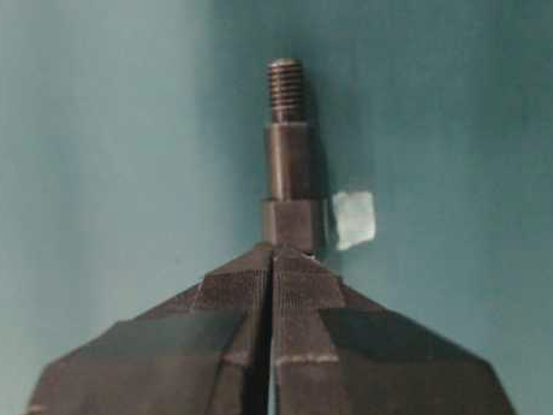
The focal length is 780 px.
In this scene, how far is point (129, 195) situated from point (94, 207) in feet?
0.037

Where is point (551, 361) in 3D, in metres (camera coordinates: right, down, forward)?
(0.084, 0.047, 0.238)

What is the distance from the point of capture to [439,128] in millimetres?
230

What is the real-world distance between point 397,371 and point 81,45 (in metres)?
0.177

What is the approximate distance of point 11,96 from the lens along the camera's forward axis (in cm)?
23.4

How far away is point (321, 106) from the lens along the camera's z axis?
23.0 centimetres

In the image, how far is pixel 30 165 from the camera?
0.237 m

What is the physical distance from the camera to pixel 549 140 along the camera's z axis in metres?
0.229

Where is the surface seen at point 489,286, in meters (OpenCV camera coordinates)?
(0.065, 0.024, 0.235)

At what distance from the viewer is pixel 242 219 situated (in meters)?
0.236

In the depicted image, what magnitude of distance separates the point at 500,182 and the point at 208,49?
94 mm

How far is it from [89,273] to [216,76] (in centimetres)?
7.2

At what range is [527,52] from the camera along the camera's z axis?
0.225 meters

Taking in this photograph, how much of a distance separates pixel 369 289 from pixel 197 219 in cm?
5.6

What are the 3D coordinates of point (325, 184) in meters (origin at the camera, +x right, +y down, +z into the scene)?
(0.015, -0.007, 0.233)

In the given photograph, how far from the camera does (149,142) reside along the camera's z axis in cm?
23.4

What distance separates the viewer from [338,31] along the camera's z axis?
0.745 ft

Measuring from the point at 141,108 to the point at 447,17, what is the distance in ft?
0.304
